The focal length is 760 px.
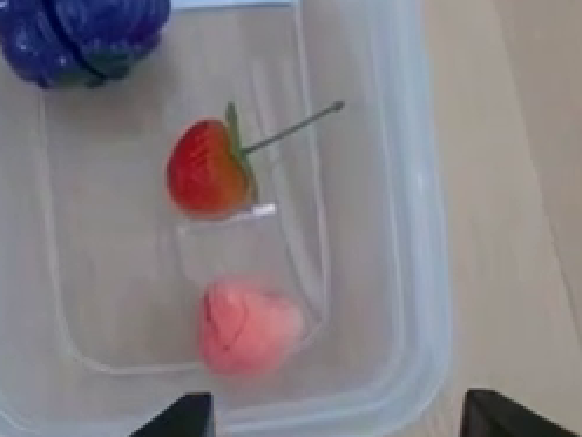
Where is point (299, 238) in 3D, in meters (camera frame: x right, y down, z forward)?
(0.002, 0.006, 0.229)

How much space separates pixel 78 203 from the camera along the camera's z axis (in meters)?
0.225

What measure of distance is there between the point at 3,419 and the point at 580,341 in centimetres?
17.4

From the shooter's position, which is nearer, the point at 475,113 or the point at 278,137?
the point at 278,137

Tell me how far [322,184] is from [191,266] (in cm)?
4.7

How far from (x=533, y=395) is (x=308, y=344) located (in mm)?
70

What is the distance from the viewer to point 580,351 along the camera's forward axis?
0.232 metres

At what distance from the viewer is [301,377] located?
22.3cm

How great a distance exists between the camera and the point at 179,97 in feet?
0.763

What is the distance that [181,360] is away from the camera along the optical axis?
220 mm

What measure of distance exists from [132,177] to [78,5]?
55 mm

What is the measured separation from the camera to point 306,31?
0.240 meters

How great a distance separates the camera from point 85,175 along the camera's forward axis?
226 mm

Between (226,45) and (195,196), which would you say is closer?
(195,196)

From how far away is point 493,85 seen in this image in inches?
9.57

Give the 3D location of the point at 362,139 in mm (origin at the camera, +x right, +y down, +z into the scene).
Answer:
(21, -23, 236)

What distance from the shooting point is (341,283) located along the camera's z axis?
22.8 centimetres

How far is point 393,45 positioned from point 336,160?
1.59 inches

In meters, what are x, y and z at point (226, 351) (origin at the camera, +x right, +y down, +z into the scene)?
(-0.018, 0.036, 0.202)

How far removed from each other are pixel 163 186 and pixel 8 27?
0.202 ft
